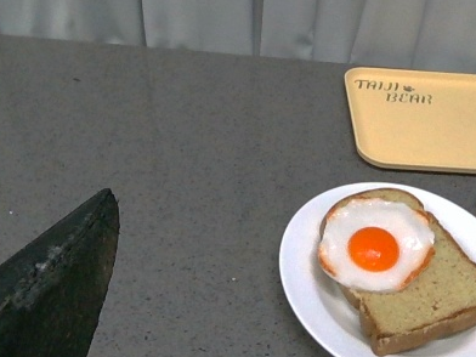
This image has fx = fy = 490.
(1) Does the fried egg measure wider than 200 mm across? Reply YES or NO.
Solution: NO.
